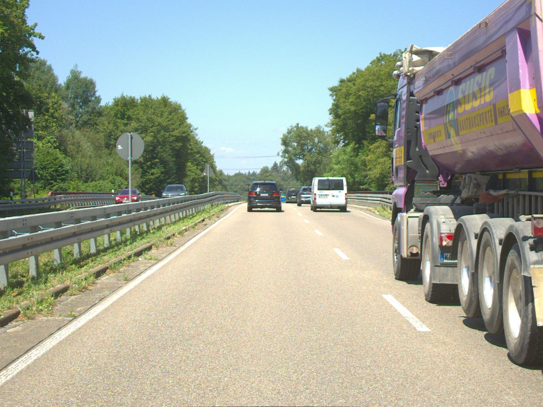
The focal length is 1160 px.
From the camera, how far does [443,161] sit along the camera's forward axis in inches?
663

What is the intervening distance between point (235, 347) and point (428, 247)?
6250 mm

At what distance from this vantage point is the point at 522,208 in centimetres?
1165

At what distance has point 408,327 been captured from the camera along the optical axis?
12590 mm

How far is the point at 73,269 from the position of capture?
18803 millimetres

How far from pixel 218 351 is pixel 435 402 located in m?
2.86

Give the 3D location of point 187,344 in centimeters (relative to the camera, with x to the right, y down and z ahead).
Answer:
(-80, 134, 1112)

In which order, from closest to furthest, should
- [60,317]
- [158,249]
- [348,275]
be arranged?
1. [60,317]
2. [348,275]
3. [158,249]

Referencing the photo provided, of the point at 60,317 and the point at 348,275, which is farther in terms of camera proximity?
the point at 348,275

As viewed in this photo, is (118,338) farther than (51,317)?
No

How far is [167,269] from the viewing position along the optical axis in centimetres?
2084

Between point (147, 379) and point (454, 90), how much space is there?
6.02m

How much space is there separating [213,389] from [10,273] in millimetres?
7528

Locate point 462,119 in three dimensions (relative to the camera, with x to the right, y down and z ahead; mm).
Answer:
(2205, -966, 13461)

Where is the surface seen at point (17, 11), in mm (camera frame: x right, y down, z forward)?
(-13299, -10014, 60729)

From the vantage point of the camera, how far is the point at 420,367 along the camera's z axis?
32.3 ft

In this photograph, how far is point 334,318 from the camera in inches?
524

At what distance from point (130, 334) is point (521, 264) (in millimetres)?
4032

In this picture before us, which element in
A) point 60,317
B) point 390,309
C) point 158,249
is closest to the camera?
point 60,317

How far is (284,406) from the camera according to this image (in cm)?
801

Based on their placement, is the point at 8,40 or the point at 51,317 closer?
the point at 51,317

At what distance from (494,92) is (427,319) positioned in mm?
3295

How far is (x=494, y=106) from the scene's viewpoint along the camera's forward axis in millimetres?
11368
